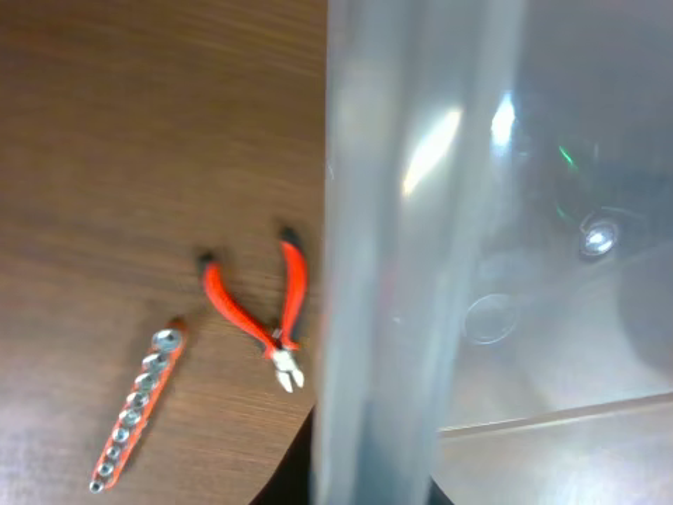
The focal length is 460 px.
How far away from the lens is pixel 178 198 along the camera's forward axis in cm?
31.6

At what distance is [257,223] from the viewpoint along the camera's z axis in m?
0.319

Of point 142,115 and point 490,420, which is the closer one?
point 142,115

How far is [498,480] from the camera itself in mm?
338

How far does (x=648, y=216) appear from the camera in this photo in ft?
1.081

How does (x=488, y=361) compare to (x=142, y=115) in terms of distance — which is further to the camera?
(x=488, y=361)

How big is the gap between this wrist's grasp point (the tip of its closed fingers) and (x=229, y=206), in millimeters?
244

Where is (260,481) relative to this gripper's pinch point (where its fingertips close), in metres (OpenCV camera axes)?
(-0.058, 0.130, 0.232)

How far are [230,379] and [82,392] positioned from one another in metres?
0.101

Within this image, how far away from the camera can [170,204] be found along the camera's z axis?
0.316 metres

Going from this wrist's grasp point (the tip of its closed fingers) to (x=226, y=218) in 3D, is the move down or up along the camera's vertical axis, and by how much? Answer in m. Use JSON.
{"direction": "up", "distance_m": 0.058}

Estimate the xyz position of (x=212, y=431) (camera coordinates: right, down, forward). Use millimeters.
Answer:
(-87, 126, 324)

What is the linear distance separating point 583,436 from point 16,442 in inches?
16.14

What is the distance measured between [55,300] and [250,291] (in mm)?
131

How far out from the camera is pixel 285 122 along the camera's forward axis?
1.042 feet

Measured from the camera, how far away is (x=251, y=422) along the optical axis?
32.5 centimetres

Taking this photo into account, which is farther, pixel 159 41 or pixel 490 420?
pixel 490 420

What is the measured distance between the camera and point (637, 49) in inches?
12.26

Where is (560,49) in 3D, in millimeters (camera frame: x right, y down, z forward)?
(156, -142, 310)

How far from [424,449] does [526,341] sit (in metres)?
0.111

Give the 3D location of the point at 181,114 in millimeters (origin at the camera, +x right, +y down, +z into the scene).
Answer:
(-105, -94, 314)

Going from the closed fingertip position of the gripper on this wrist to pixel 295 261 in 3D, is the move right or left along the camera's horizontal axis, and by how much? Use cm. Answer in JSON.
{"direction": "left", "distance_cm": 3.1}

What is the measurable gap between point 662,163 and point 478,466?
0.867ft

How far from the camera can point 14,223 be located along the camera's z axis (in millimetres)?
311

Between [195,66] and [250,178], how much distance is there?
8.4 centimetres
